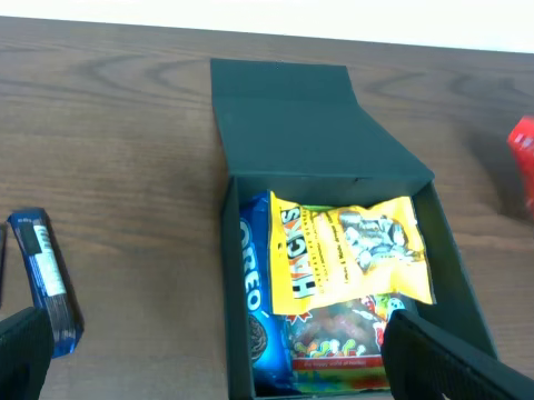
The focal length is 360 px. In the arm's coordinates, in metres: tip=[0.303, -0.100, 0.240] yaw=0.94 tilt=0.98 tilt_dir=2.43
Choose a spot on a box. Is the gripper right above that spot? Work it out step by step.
Box: at (309, 149)
Going straight down, the gripper lands at: (177, 382)
Gap right in the picture ≈ 0.120 m
Gap up in the picture ≈ 0.214 m
Picture right, in the arm's axes = (cos(yaw), sin(yaw)) = (cos(0.94), sin(0.94)) = (0.590, 0.808)
Picture up, in the arm's axes = (-sin(yaw), cos(yaw)) = (-0.808, 0.590)
Move = gap right × picture right + gap up × picture up = 0.120 × (0.590, 0.808) + 0.214 × (-0.808, 0.590) = (-0.102, 0.223) m
Target = tip + move = (0.303, -0.100) + (-0.102, 0.223) = (0.201, 0.123) m
Length of the move = √((-0.102)² + 0.223²) = 0.245 m
Lined up (within 0.02 m)? 0.245 ≥ 0.02, so no
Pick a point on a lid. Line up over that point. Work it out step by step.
Lid: at (297, 128)
Going straight down, the gripper lands at: (177, 382)
Gap right in the picture ≈ 0.120 m
Gap up in the picture ≈ 0.262 m
Picture right, in the arm's axes = (cos(yaw), sin(yaw)) = (cos(0.94), sin(0.94)) = (0.590, 0.808)
Picture up, in the arm's axes = (-sin(yaw), cos(yaw)) = (-0.808, 0.590)
Move = gap right × picture right + gap up × picture up = 0.120 × (0.590, 0.808) + 0.262 × (-0.808, 0.590) = (-0.141, 0.252) m
Target = tip + move = (0.303, -0.100) + (-0.141, 0.252) = (0.162, 0.152) m
Length of the move = √((-0.141)² + 0.252²) = 0.289 m
Already lined up (within 0.02 m)? 0.289 ≥ 0.02, so no
